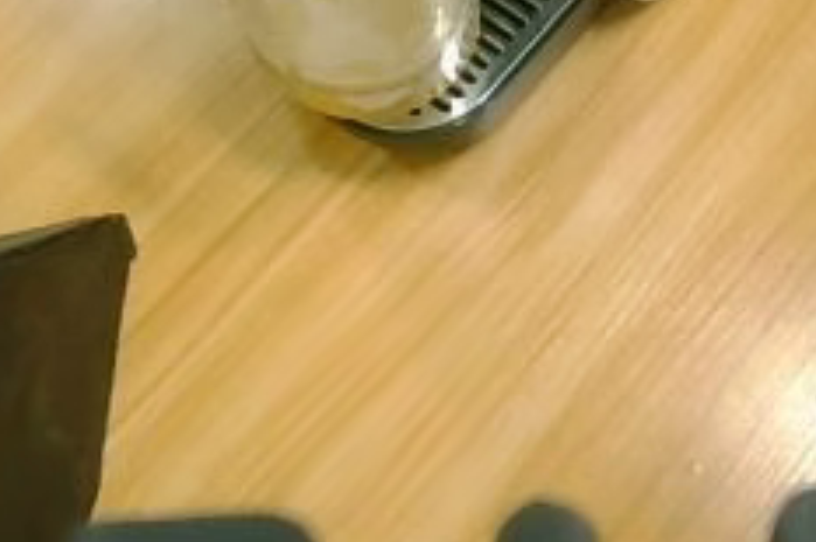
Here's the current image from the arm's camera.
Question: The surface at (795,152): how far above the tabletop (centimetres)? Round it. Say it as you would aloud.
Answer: Zero centimetres.

